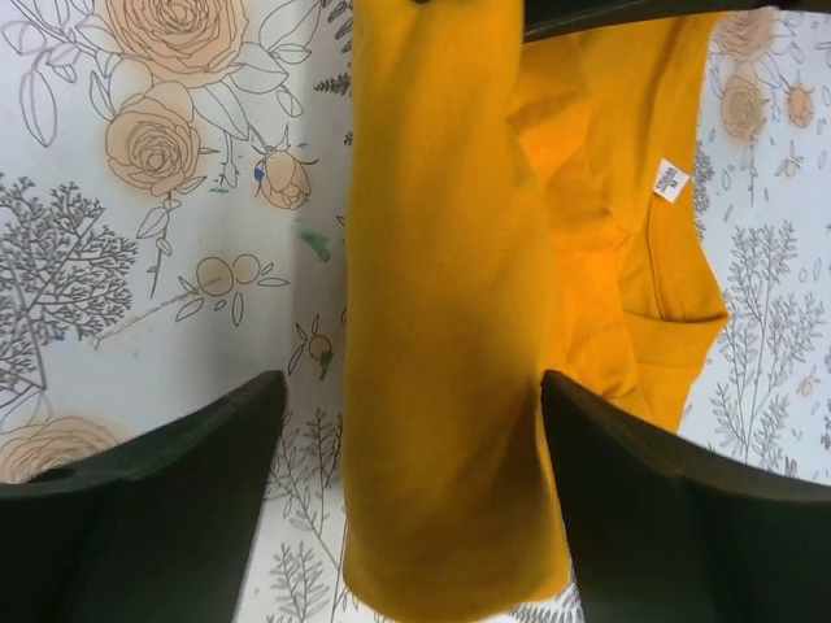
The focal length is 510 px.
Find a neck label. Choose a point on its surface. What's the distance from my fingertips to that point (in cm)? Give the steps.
Where the fingertips would meet: at (411, 382), depth ≈ 14.9 cm
Neck label: at (669, 179), depth ≈ 21.3 cm
Forward = object depth - fingertip depth = 21.3 - 14.9 = 6.4 cm
Right of the fingertips ≈ 10.8 cm
Down from the fingertips ≈ -7.7 cm
Total distance = √(forward² + right² + down²) = √(6.4² + 10.8² + (-7.7)²) = 14.7 cm
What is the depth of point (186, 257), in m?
0.162
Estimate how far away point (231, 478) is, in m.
0.106
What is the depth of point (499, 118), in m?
0.122
